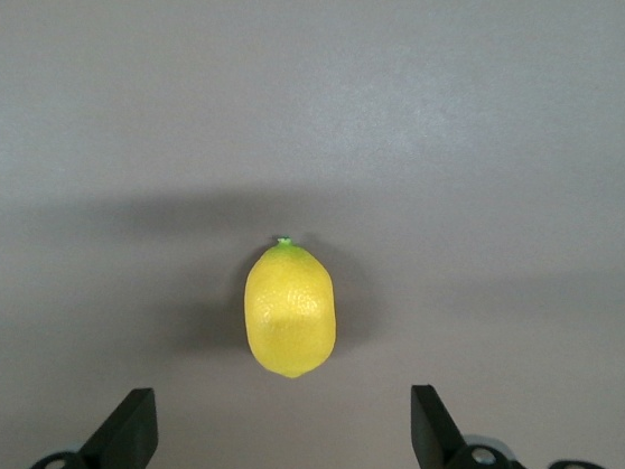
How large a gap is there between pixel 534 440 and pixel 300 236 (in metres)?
0.248

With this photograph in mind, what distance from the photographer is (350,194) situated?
12.10 inches

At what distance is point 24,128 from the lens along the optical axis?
301 millimetres

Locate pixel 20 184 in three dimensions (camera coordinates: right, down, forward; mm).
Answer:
(-209, -36, 308)

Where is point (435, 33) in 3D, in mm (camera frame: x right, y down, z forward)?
(82, -134, 287)

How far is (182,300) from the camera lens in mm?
323

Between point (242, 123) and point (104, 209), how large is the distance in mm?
118

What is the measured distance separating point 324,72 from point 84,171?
0.182 meters

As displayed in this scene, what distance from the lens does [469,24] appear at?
28.6 cm

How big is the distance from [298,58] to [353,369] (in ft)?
0.754

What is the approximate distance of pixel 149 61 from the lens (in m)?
0.292

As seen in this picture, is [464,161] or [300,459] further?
[300,459]

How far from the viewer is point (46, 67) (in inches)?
11.55

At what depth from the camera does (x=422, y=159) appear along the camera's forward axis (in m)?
0.303

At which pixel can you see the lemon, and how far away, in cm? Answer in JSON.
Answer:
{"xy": [290, 310], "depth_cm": 26.5}

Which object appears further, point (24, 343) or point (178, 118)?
point (24, 343)

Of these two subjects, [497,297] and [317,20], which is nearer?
[317,20]

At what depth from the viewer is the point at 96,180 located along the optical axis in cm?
30.7
